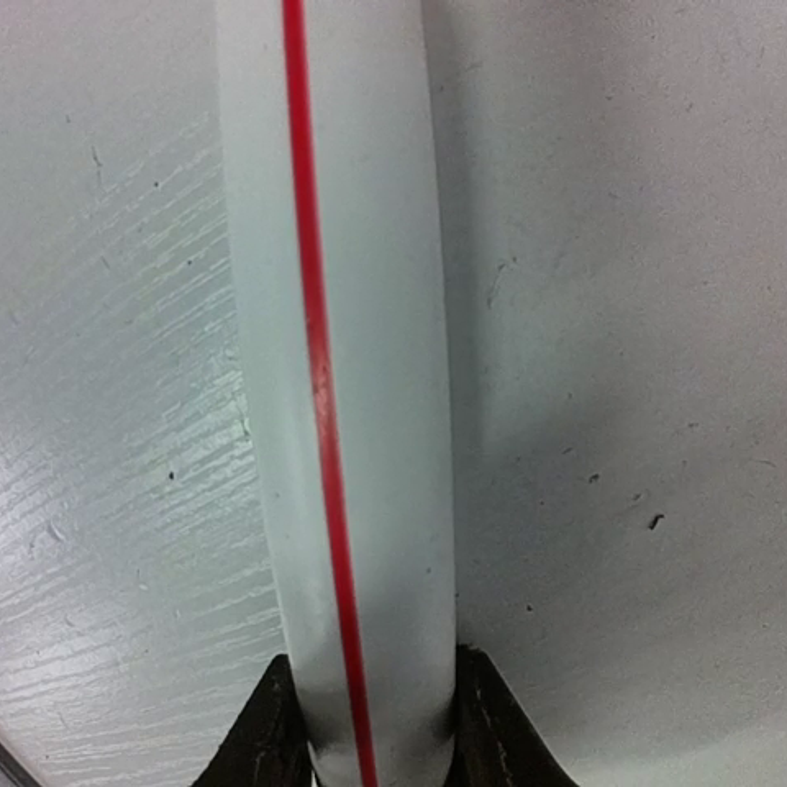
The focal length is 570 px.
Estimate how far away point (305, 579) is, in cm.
7.8
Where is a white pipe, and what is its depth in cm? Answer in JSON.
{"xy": [328, 163], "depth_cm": 6.5}
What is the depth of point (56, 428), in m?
0.10
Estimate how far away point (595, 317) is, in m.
0.08
